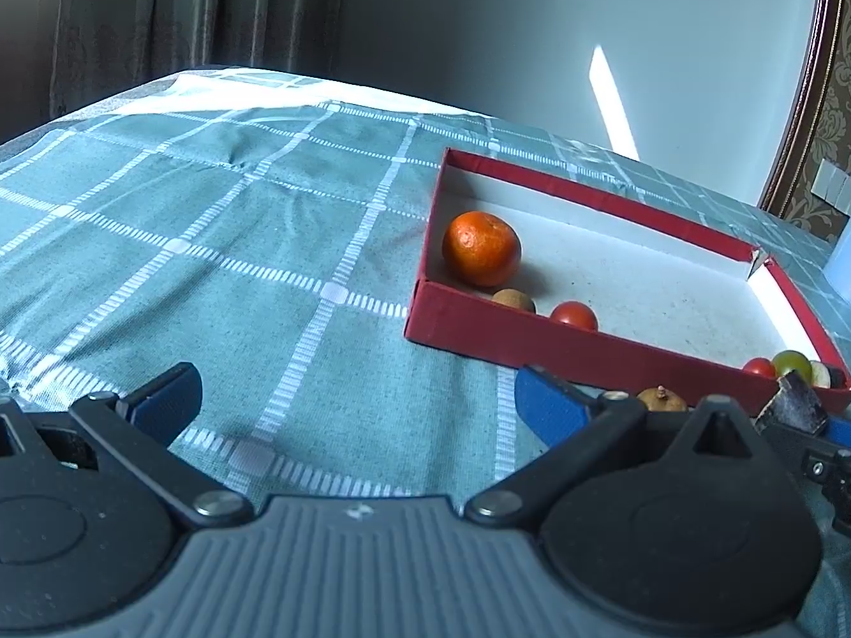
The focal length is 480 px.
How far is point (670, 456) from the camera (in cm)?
6.2
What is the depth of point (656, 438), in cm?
7.9
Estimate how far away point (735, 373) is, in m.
0.177
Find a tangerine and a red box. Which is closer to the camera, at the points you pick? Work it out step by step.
Tangerine: pixel (480, 243), depth ≈ 24.5 cm
Red box: pixel (696, 266), depth ≈ 33.7 cm
Compare the depths: 24.5 < 33.7
Answer: tangerine
